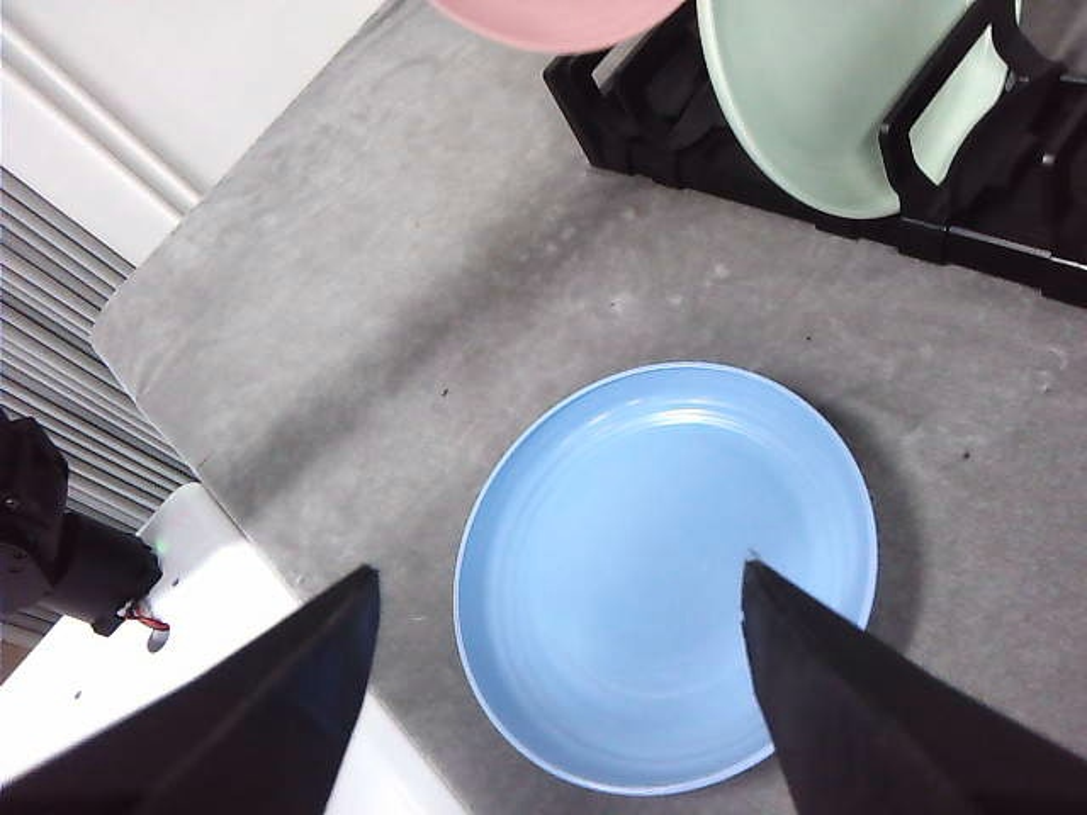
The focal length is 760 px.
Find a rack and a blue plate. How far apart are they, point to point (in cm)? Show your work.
Rack: at (1006, 216), depth ≈ 35.6 cm
Blue plate: at (617, 522), depth ≈ 38.0 cm
Offset across the image ≈ 23.0 cm
Depth offset = 38.0 − 35.6 = 2.4 cm
Total distance = √(offset across the image² + depth offset²) = √(23.0² + 2.4²) = 23.1 cm
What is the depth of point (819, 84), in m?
0.367
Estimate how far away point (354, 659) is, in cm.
10.9
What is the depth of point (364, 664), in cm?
11.5
